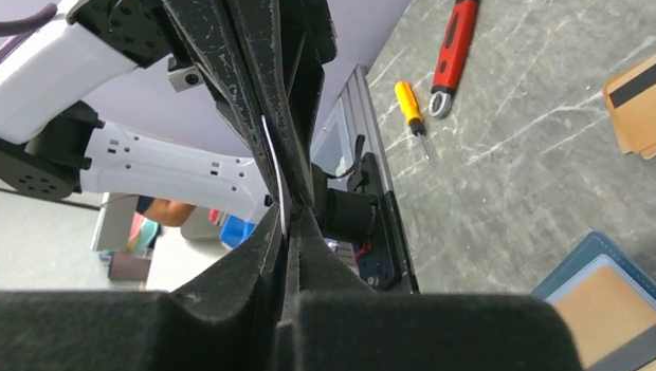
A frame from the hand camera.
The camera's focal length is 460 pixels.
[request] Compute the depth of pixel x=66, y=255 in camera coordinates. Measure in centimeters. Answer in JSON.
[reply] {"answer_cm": 293.1}
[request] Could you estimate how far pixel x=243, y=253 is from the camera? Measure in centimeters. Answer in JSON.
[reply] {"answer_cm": 10.0}
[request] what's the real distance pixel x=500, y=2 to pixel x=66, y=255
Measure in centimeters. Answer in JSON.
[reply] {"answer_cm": 317.3}
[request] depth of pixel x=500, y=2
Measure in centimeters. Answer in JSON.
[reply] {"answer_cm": 45.3}
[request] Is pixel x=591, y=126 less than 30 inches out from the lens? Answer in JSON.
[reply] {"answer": true}
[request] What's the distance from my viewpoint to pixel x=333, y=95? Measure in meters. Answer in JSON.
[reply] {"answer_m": 0.811}
